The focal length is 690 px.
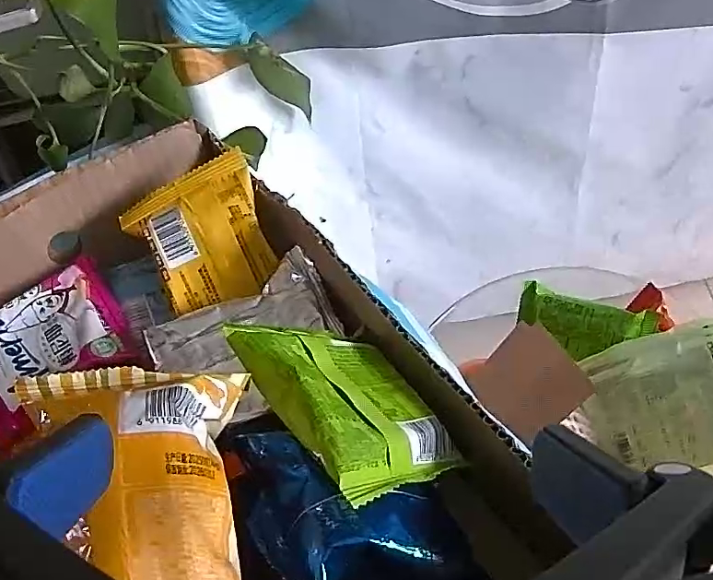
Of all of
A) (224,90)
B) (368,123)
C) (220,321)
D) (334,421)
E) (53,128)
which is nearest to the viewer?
(334,421)

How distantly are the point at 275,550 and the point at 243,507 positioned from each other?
0.073 feet

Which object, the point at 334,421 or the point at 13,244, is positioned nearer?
the point at 334,421

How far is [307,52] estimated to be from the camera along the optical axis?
44.8 centimetres

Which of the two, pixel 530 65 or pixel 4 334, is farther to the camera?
pixel 530 65

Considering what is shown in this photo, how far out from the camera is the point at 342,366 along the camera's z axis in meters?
0.249

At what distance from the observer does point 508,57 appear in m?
0.463

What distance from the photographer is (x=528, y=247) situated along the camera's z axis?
1.996 feet

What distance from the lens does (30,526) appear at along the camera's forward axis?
71 millimetres

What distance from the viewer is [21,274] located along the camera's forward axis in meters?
0.331

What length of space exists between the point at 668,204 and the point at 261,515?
0.506 metres

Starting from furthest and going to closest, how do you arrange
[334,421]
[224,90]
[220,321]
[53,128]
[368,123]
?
[368,123], [224,90], [53,128], [220,321], [334,421]

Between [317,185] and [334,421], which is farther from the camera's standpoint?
[317,185]

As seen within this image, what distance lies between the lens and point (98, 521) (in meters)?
0.180

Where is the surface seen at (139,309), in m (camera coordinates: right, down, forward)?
(-0.106, 0.010, 0.325)

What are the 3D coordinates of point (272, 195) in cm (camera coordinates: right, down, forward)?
(-4.0, -4.4, 31.9)

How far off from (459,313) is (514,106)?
0.704ft

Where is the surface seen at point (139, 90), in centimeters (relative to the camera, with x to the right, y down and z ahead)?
(-13.5, -12.3, 40.1)

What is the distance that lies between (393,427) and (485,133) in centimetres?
34.3

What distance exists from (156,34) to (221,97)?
0.064 metres

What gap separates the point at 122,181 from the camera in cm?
33.9

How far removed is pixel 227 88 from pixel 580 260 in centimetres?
36.7

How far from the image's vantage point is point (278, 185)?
0.503 metres
